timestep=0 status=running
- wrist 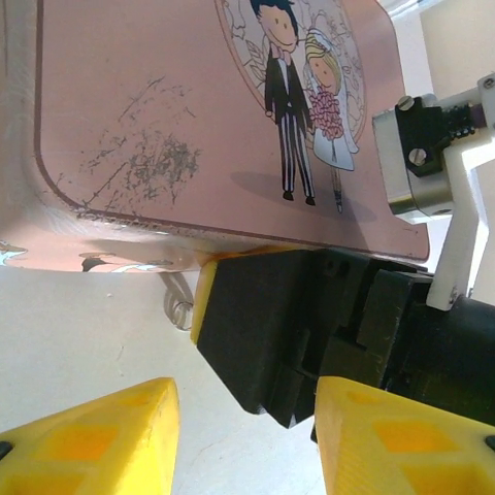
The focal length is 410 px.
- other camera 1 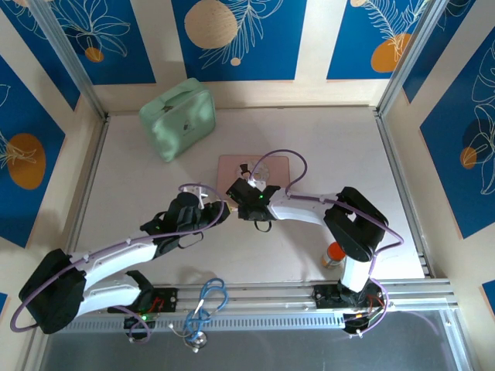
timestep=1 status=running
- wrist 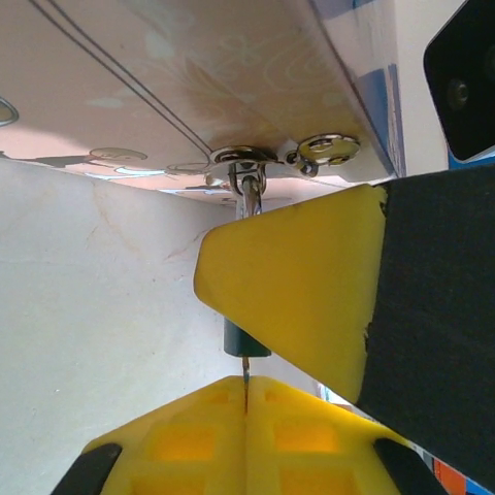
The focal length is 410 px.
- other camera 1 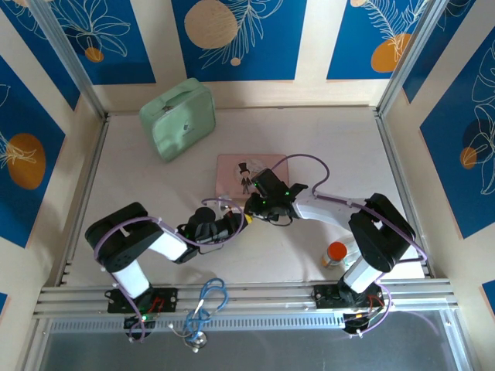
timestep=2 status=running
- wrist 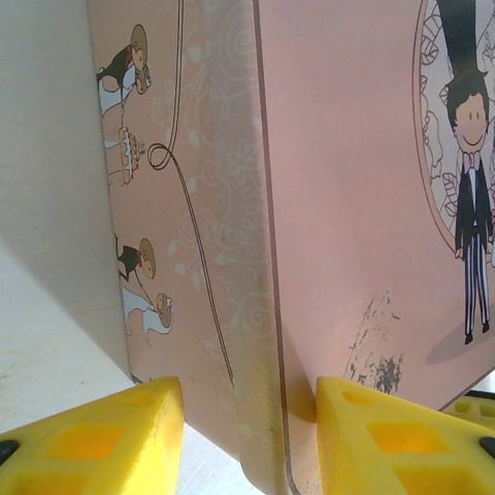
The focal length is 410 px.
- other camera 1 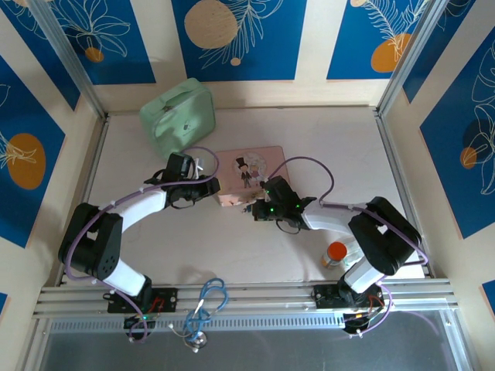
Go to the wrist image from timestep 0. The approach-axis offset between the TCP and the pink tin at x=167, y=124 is 61 mm.
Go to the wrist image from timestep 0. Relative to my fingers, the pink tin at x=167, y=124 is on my left.
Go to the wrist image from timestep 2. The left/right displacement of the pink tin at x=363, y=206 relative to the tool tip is 29 mm right.
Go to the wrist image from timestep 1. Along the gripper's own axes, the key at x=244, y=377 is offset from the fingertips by 0 mm left, 8 mm up and 2 mm back.
